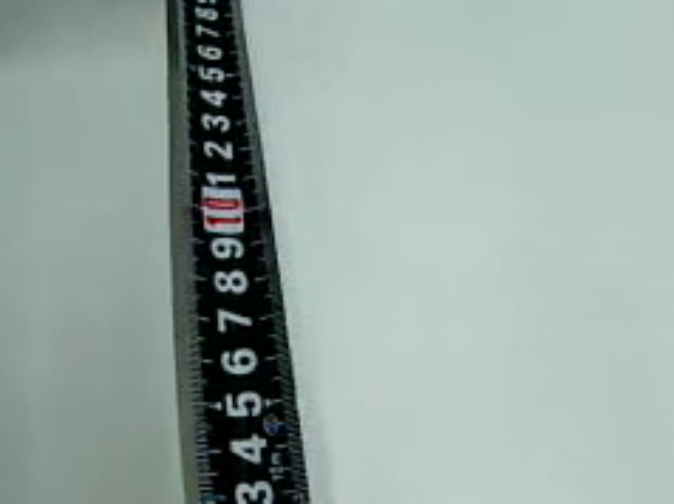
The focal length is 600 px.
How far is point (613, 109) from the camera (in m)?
0.176
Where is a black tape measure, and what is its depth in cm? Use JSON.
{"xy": [244, 440], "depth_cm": 12.1}
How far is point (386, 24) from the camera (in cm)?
19.0
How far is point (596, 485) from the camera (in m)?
0.134
